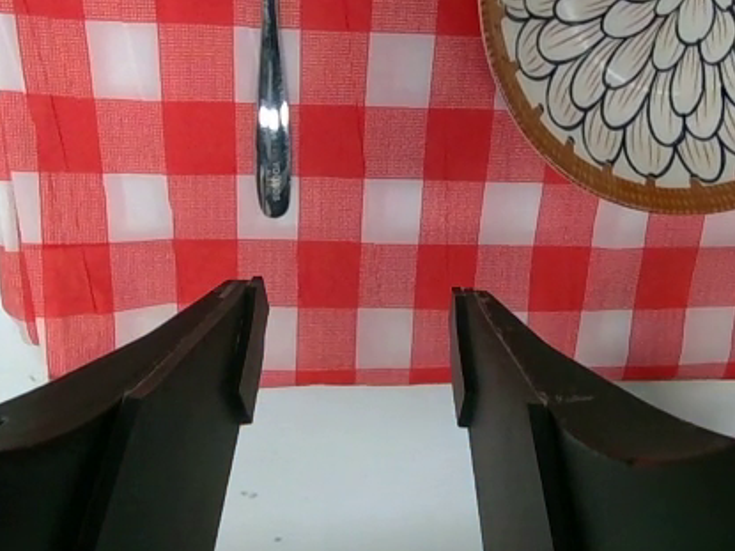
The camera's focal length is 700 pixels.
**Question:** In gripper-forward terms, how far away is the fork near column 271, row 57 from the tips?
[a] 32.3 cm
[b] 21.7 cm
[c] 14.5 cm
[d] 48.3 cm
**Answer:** c

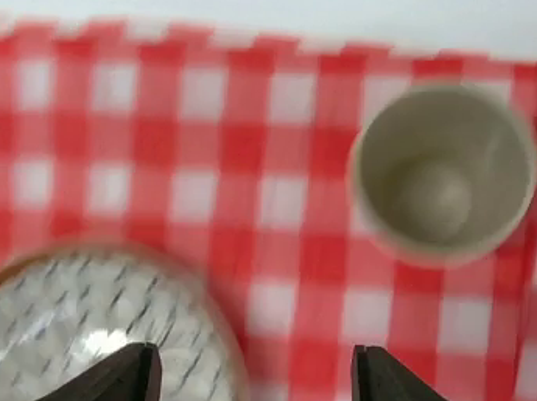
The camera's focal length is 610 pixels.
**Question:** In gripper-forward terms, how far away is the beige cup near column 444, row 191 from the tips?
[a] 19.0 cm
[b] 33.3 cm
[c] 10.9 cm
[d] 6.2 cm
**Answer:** a

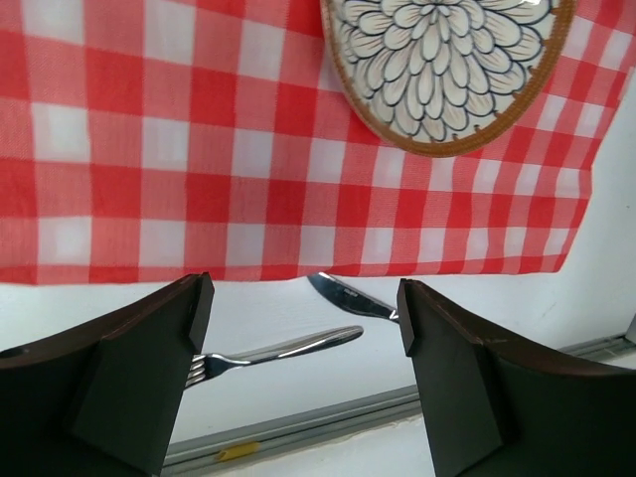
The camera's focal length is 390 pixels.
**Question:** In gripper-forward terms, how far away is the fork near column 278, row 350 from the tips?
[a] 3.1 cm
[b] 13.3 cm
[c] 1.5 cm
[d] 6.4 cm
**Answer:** d

